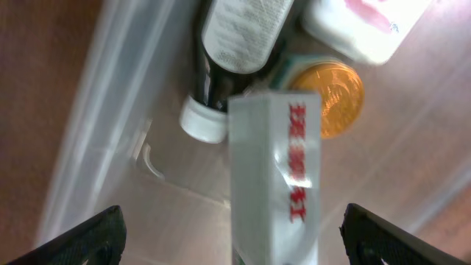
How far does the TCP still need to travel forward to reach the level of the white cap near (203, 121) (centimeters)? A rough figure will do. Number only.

6

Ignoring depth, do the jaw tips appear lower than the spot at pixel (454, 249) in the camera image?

no

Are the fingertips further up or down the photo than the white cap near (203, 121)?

down

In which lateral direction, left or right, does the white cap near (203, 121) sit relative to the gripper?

left

